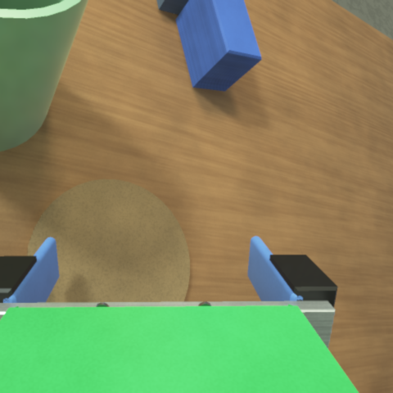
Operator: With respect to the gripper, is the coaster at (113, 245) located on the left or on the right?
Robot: left
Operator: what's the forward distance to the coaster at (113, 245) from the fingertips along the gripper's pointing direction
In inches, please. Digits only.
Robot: 1.3
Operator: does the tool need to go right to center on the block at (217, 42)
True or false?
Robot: True
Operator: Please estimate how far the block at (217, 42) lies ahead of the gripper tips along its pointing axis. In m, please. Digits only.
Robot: 0.118
